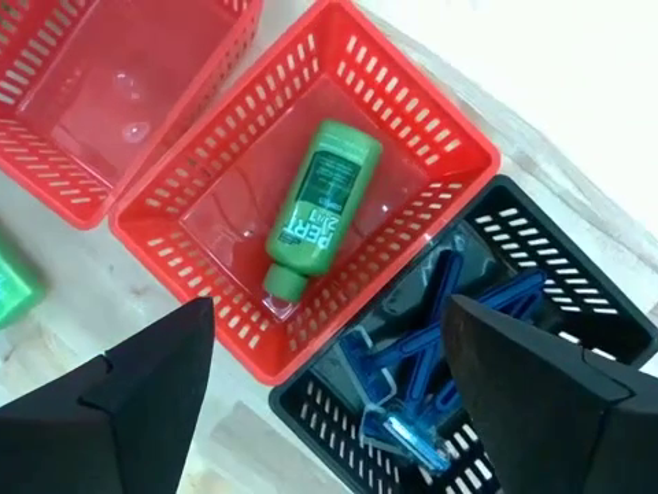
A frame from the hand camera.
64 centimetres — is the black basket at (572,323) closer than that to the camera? Yes.
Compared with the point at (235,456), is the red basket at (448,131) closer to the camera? Yes.
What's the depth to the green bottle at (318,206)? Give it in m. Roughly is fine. 0.23 metres.
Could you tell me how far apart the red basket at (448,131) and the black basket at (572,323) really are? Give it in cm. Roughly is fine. 13 centimetres.
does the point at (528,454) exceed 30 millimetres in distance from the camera Yes.
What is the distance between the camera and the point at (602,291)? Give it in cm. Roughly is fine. 22 centimetres.
